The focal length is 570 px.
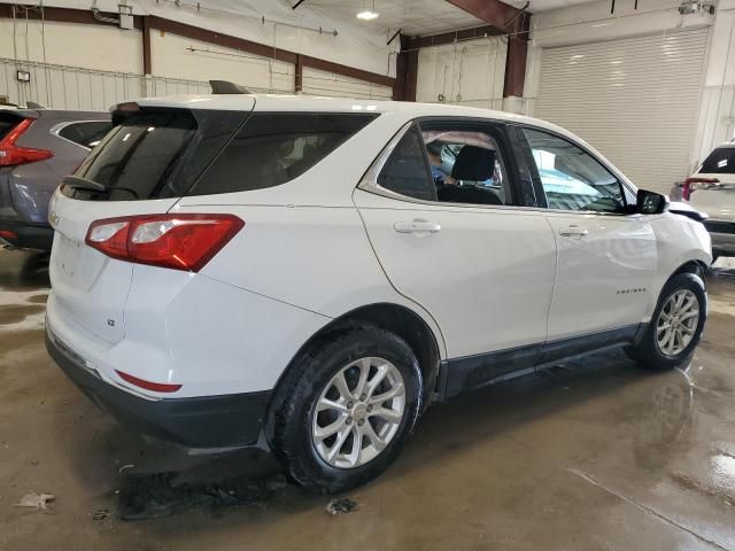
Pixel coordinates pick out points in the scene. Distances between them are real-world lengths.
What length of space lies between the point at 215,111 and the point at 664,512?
7.83ft

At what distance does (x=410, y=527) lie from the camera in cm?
217

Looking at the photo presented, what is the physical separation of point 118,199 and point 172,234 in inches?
13.7

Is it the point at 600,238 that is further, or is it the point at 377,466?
the point at 600,238

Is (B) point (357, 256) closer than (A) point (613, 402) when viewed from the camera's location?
Yes

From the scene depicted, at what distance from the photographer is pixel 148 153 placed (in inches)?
83.9

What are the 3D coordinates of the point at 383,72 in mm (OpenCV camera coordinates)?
(384, -5023, 14102)

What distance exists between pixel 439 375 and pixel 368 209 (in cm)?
85

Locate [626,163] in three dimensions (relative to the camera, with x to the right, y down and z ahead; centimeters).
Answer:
(512, -221, 1125)

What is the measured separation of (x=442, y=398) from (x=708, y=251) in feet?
8.13

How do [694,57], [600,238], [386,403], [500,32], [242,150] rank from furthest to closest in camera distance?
[500,32], [694,57], [600,238], [386,403], [242,150]

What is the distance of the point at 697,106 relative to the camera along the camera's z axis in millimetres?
10094

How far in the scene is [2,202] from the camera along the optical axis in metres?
4.75

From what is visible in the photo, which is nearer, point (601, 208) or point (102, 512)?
point (102, 512)

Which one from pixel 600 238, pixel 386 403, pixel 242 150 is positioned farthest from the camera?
pixel 600 238

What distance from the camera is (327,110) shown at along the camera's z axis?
225 centimetres

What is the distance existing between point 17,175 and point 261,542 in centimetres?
412

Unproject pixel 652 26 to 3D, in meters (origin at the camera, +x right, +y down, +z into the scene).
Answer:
(5.17, -4.50, 10.30)

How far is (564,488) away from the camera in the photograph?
2484 mm

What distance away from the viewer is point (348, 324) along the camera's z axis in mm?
2205

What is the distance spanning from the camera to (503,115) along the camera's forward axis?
9.49 ft

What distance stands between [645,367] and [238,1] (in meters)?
9.98

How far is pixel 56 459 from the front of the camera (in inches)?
99.9
